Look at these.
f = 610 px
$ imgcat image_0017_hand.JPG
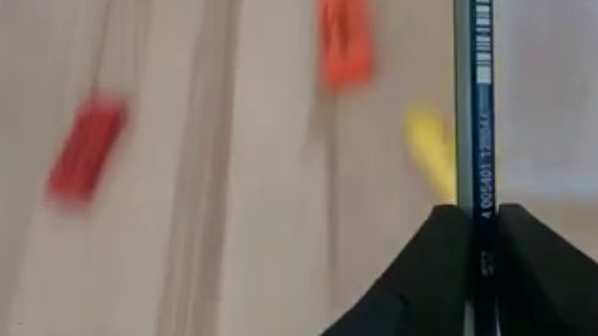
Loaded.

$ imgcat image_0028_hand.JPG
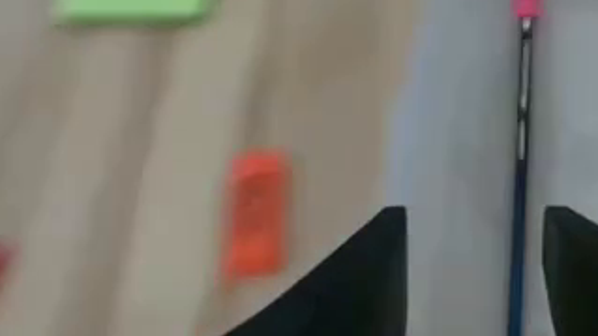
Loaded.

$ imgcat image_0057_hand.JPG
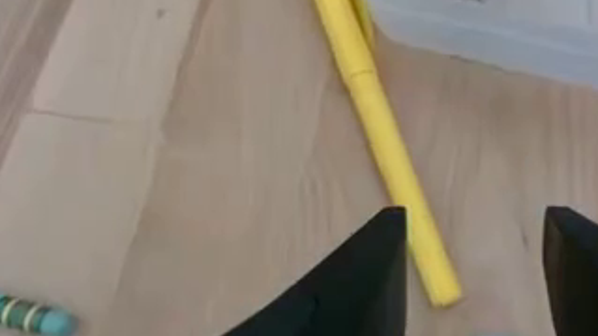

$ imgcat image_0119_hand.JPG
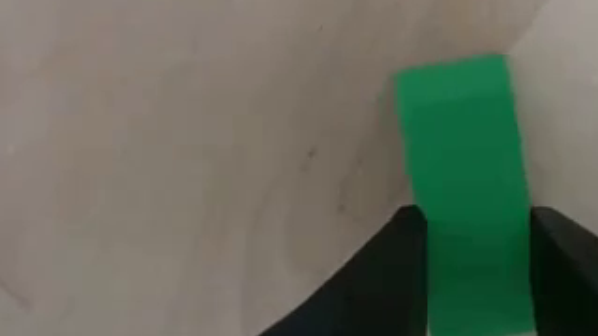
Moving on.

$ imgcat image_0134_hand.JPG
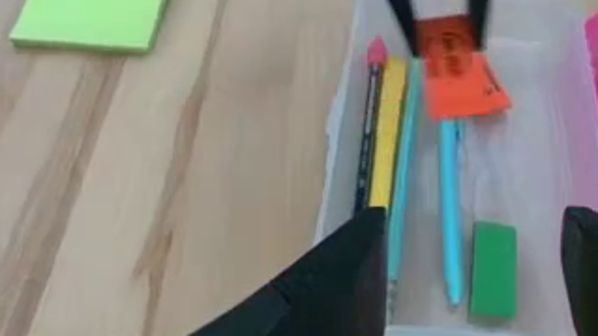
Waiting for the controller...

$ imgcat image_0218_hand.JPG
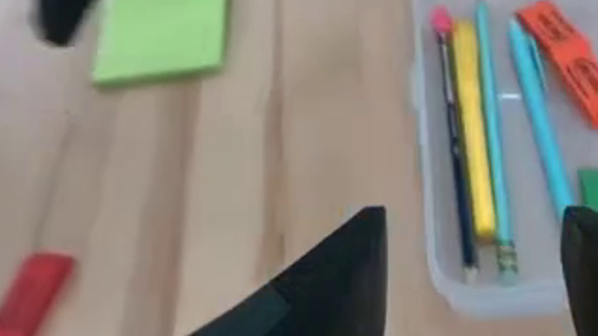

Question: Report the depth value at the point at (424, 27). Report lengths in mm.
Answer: 333

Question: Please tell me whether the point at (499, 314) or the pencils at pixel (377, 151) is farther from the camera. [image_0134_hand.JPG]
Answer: pencils at pixel (377, 151)

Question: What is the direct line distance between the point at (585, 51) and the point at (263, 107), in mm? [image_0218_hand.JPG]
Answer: 179

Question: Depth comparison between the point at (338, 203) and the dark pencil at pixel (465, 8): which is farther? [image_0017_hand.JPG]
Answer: point at (338, 203)

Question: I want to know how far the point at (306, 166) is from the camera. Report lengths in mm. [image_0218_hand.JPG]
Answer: 315

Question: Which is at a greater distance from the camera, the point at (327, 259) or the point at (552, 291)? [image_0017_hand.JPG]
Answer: point at (327, 259)

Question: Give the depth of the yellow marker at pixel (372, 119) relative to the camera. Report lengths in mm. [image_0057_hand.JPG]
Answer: 192

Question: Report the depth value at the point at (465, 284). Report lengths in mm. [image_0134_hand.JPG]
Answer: 275

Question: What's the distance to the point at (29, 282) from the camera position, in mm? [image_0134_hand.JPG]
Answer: 289

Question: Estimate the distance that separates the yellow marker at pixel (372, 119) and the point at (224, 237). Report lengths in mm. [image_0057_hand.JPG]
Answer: 58

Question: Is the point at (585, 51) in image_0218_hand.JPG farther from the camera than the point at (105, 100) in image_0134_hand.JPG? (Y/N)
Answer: N

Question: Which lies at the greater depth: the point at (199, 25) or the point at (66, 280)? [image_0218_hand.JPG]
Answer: point at (199, 25)

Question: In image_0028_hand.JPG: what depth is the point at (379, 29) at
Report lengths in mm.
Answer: 266

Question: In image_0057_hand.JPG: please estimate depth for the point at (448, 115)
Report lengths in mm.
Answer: 196

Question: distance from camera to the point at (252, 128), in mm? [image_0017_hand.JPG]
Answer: 269

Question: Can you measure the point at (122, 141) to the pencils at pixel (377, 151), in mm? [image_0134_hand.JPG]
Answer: 131

